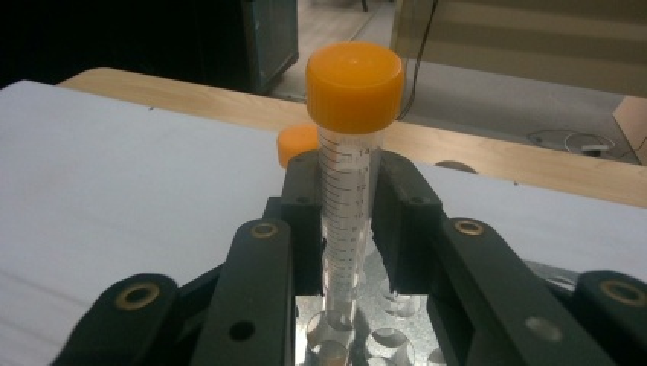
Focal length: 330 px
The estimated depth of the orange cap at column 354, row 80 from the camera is 6 centimeters.
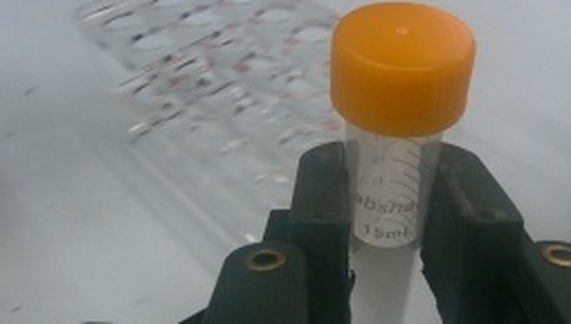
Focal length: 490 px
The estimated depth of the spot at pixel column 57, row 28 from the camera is 38 centimeters.
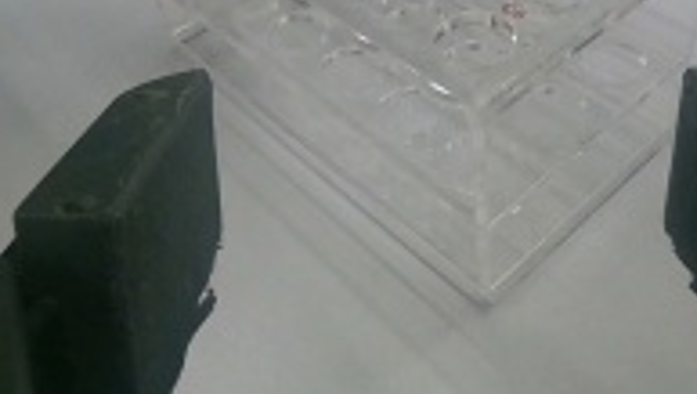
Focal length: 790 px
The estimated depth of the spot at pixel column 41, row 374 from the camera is 7 centimeters.
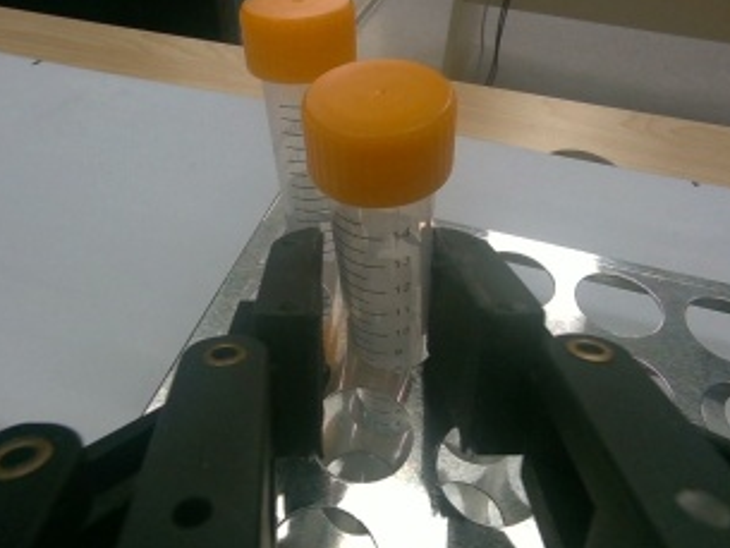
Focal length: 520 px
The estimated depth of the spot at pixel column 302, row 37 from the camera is 9 centimeters.
